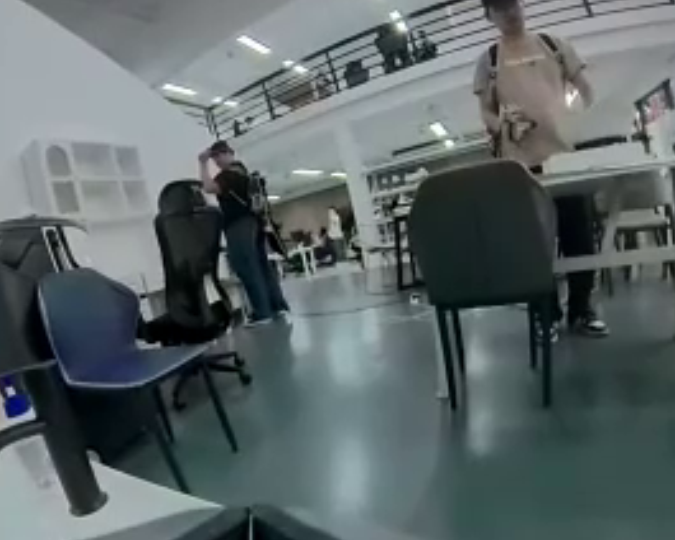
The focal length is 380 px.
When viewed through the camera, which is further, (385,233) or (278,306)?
(385,233)

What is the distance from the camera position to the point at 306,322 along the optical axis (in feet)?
10.170

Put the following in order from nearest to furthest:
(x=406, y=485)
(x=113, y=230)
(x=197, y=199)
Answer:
(x=406, y=485) → (x=197, y=199) → (x=113, y=230)

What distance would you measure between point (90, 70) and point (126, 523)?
363.4 centimetres

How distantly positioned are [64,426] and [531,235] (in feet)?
3.691

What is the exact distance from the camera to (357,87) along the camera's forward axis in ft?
16.914

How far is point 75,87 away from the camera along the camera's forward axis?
253.6 centimetres

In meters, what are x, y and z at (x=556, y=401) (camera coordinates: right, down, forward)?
(0.755, 0.418, 1.225)

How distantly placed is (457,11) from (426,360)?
17.228 ft

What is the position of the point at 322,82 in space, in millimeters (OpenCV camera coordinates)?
(-158, -2934, 5892)

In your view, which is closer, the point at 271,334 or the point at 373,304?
the point at 271,334

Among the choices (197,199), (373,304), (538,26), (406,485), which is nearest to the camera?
(406,485)

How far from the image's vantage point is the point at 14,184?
1.963 meters

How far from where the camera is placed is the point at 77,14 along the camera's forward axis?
462.2 centimetres

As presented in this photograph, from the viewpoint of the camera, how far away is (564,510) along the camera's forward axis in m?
0.747

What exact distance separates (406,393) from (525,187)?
2.936ft

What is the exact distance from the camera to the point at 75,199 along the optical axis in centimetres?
229.0

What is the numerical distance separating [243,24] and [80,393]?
6.397 metres

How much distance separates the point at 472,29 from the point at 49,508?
627.4cm

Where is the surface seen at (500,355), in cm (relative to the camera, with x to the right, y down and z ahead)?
(74.4, 36.7, 171.2)

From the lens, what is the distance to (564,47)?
57.74 inches

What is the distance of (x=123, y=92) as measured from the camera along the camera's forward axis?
9.927 feet

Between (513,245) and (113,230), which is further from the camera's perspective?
(113,230)
